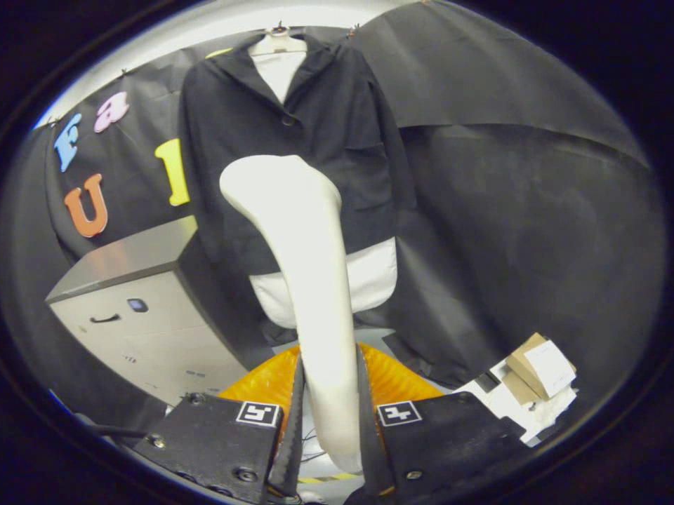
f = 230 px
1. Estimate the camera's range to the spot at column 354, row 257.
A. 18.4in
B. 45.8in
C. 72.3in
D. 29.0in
A
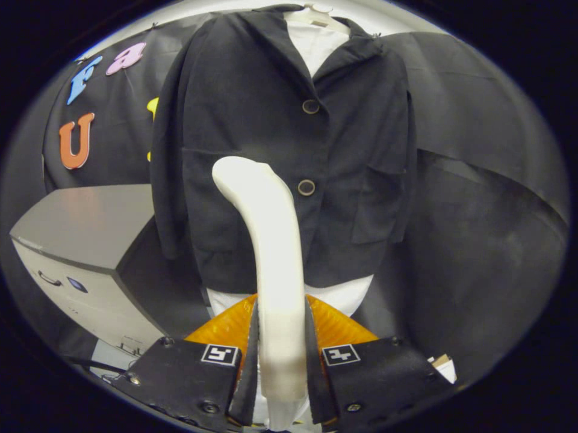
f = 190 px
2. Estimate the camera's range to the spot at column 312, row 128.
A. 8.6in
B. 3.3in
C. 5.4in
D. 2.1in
A
